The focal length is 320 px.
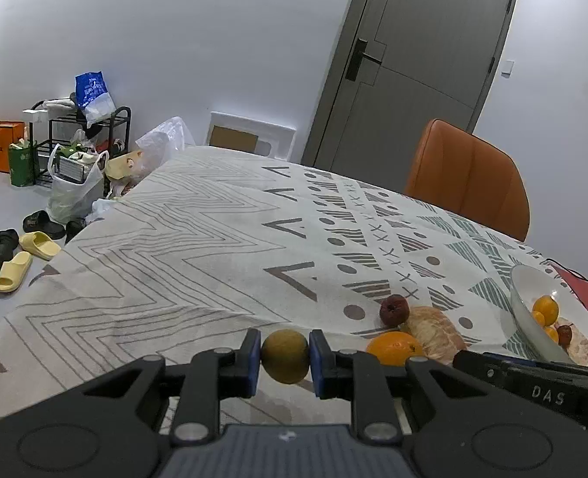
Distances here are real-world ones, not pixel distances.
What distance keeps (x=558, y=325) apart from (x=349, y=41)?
61.34 inches

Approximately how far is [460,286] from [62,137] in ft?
6.93

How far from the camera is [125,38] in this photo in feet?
4.34

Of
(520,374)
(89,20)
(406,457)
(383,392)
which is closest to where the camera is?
(406,457)

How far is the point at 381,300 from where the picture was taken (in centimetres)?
26.6

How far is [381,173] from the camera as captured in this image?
5.765 feet

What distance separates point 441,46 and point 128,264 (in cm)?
182.3

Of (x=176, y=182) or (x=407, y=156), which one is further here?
(x=407, y=156)

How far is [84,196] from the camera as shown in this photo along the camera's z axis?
1.32 meters

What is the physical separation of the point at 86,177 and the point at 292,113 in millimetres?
1082

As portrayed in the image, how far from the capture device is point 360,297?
0.26 m

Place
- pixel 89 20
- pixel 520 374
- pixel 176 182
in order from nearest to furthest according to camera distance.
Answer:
pixel 520 374, pixel 176 182, pixel 89 20

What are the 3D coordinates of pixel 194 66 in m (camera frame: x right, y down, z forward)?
(-0.505, -0.903, 1.450)

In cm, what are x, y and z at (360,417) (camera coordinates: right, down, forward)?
(1.5, 3.9, 6.3)

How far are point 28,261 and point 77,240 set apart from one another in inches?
48.39

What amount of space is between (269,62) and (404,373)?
1667mm

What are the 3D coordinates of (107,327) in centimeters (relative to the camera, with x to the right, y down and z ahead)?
(-11.3, 5.2, 16.7)

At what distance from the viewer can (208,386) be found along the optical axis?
2.97 inches

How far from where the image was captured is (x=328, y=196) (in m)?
0.44

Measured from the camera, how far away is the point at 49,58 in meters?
1.29

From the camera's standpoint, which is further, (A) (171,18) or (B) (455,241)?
(A) (171,18)

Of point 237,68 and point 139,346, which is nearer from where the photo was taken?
point 139,346

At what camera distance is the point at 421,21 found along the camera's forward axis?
131.7cm
